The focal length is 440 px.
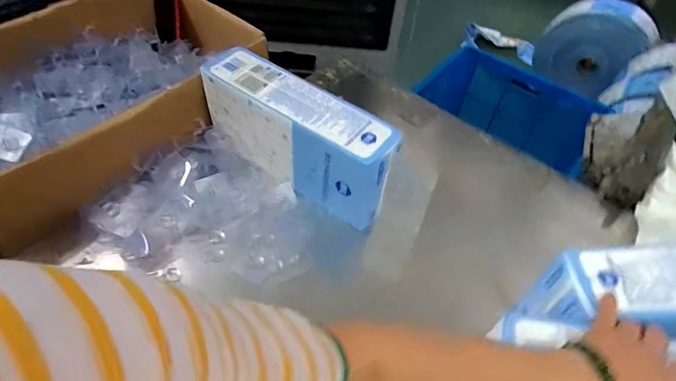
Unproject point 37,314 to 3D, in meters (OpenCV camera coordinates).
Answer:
(-0.109, 0.045, 0.159)

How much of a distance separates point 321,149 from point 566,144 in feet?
4.456

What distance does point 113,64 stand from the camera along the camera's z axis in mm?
849

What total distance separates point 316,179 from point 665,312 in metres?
0.445

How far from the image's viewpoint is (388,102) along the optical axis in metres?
0.894

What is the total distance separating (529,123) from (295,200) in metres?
1.284

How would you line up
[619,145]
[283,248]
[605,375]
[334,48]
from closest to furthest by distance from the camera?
[605,375]
[283,248]
[619,145]
[334,48]

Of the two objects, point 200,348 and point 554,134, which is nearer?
point 200,348

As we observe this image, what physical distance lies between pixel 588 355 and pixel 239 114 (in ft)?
1.783

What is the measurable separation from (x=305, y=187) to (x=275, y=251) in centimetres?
10.8

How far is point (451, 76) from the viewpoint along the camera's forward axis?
1.529 meters

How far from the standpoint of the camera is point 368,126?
2.041 ft

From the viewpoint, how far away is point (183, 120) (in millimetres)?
759

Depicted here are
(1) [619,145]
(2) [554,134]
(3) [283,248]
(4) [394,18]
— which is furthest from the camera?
(2) [554,134]

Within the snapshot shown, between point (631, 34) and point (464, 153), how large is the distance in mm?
1444

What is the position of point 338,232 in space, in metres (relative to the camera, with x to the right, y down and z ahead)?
(0.001, 0.071, 0.756)

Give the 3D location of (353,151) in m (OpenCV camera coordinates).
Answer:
(0.021, -0.053, 0.609)

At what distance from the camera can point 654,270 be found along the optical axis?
0.500 meters

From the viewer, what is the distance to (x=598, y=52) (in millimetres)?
1917

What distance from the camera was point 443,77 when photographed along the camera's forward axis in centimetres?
149.5

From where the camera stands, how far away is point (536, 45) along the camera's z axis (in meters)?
2.061

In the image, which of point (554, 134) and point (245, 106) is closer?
point (245, 106)
